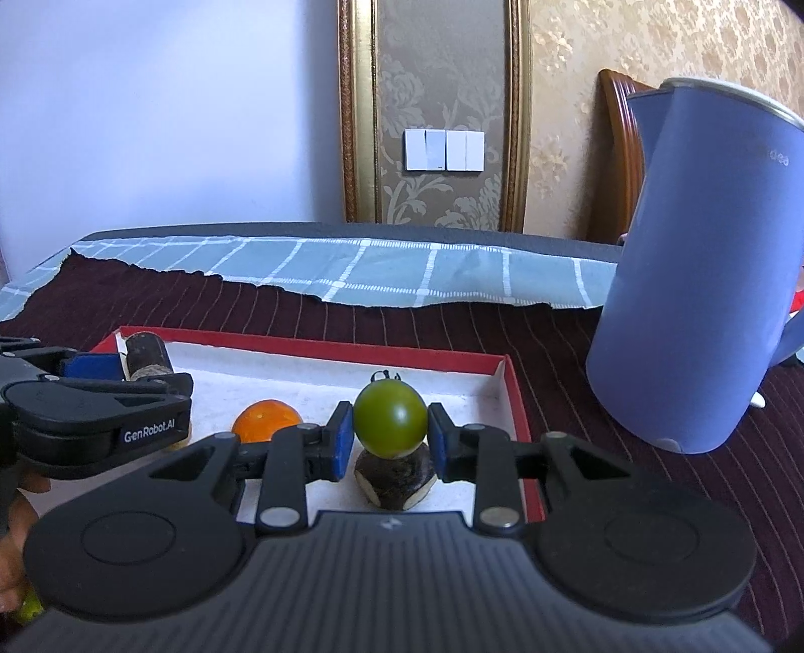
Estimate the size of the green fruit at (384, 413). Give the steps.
Real span ~ 2.9 cm
Edges: (361, 390), (417, 446)
Span in pixels = sqrt((417 - 361)**2 + (446 - 390)**2) = 79 px
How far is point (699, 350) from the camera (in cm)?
16.3
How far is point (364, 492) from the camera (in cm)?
17.4
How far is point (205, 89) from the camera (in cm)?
68.5
